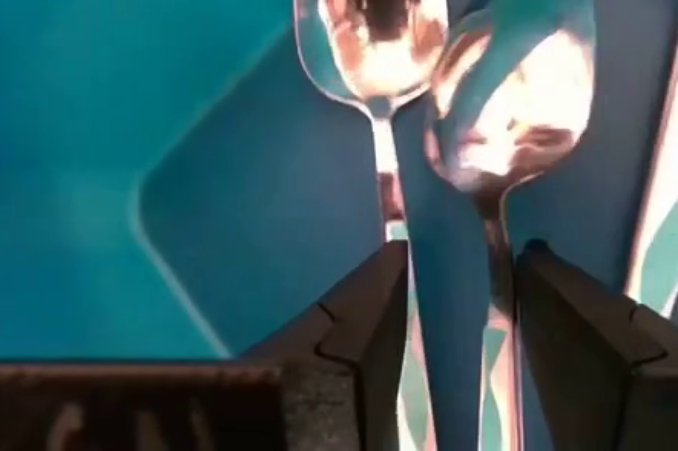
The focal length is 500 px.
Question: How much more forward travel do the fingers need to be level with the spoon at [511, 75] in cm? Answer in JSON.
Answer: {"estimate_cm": 0.5}

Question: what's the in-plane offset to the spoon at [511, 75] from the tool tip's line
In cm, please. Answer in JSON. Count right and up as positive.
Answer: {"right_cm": 0.9, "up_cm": 4.0}

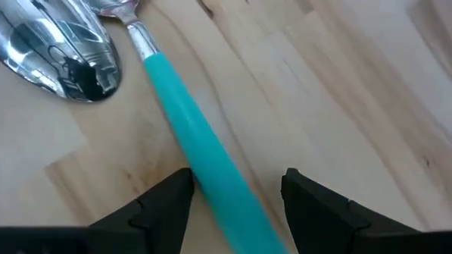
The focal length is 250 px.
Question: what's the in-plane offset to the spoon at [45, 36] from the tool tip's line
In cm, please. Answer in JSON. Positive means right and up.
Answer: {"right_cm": -7.4, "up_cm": 5.9}

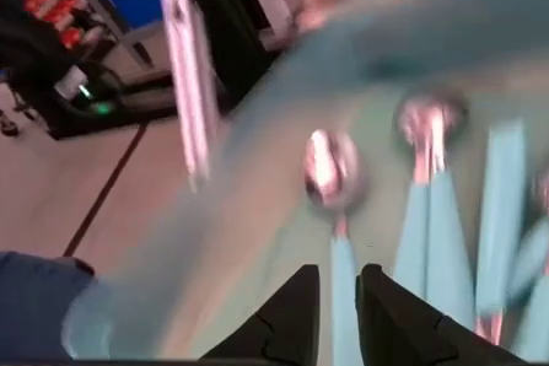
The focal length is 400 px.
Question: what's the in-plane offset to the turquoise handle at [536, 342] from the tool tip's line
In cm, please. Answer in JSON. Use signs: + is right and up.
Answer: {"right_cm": 7.9, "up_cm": -4.2}

